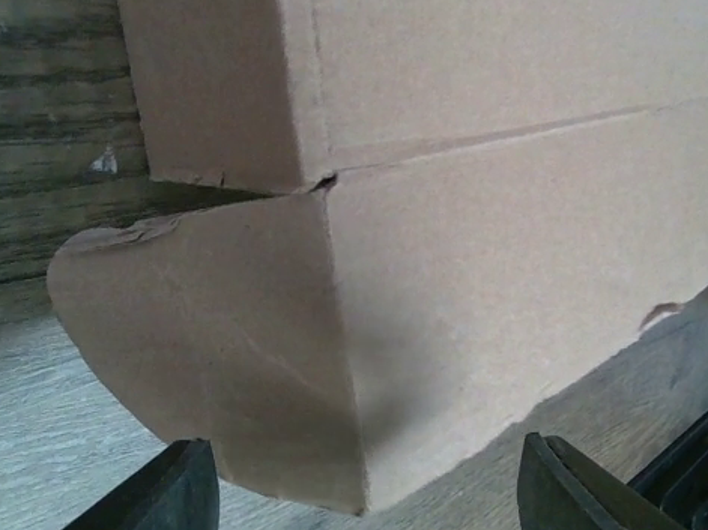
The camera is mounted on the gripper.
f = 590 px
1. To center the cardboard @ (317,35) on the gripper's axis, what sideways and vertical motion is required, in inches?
left 0.3 and up 2.6
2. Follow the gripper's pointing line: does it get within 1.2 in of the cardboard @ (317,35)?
No.
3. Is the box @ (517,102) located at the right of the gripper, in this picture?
Yes.
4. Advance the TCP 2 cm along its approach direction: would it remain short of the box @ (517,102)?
Yes.
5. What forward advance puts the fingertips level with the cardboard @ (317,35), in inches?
0.7
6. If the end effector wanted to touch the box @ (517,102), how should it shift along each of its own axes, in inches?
right 1.2, up 2.0 and forward 1.9
